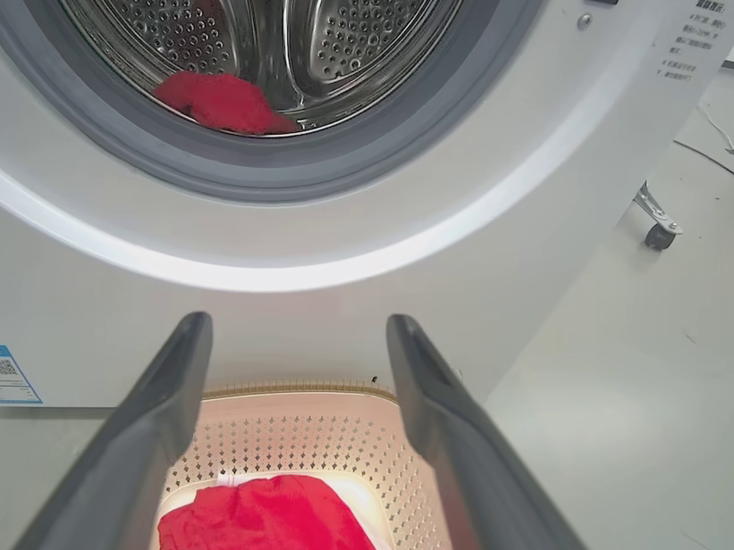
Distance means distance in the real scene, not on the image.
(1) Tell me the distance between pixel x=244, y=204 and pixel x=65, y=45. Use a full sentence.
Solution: The straight-line distance between pixel x=244, y=204 and pixel x=65, y=45 is 5.8 inches.
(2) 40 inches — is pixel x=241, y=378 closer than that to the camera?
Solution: yes
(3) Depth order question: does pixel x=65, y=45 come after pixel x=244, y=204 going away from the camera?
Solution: no
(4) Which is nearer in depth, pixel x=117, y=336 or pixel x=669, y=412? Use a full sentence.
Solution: Of pixel x=117, y=336 and pixel x=669, y=412, the lower depth value goes to pixel x=117, y=336.
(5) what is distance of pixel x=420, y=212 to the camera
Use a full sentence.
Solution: In this image, the depth of pixel x=420, y=212 is roughly 13.2 inches.
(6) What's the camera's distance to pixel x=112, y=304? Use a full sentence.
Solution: Seen from the camera, pixel x=112, y=304 lies at a depth of 13.0 inches.
